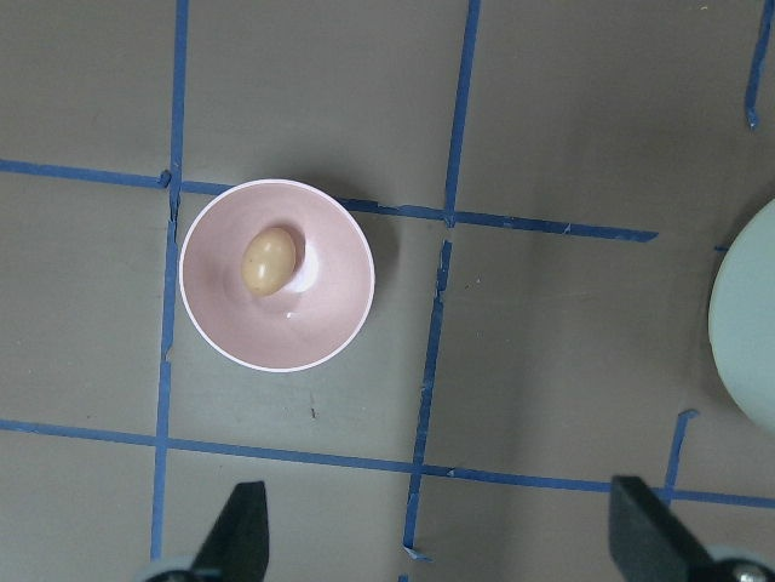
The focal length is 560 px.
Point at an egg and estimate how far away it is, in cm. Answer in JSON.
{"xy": [270, 254], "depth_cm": 46.6}
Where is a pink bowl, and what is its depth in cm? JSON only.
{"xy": [292, 330], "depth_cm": 48.8}
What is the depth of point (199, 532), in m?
0.54
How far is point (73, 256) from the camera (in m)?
0.50
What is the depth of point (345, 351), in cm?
51.2
